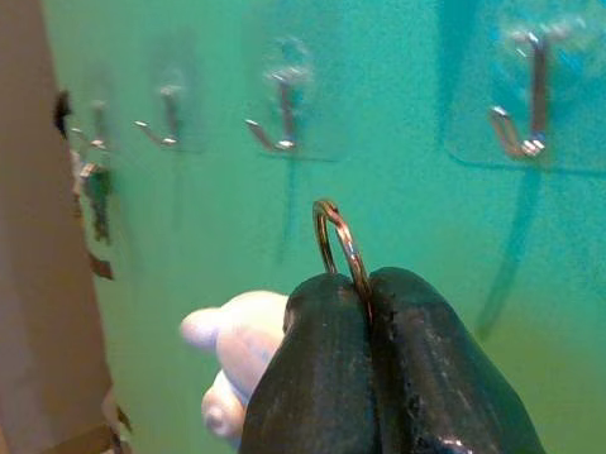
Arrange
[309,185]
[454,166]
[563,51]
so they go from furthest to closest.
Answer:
1. [309,185]
2. [454,166]
3. [563,51]

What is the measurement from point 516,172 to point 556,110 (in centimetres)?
1.7

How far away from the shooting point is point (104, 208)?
38.9 centimetres

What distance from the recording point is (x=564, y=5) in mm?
110

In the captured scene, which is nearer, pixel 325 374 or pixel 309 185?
pixel 325 374

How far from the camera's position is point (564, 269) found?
122 millimetres

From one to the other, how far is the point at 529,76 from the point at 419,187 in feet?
0.145

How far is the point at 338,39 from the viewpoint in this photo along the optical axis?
16.5cm

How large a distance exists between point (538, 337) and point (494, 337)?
1.3 cm

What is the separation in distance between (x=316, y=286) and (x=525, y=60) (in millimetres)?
78

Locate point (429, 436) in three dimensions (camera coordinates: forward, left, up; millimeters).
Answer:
(58, -15, -24)

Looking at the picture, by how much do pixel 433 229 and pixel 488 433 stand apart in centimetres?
9.8

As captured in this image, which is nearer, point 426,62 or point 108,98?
point 426,62

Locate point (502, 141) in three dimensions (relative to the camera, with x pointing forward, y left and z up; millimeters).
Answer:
(128, -51, 22)

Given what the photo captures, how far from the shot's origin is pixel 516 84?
122 mm

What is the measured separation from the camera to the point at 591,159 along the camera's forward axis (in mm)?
113

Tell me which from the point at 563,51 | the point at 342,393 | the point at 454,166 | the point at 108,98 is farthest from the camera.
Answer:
the point at 108,98

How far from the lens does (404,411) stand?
0.203 feet

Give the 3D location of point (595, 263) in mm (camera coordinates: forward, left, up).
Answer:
(116, -68, -9)

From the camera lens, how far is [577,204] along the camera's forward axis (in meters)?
0.117

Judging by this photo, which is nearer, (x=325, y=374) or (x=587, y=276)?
(x=325, y=374)

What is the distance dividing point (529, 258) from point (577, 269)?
0.039 feet

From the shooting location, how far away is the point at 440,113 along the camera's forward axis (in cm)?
14.1
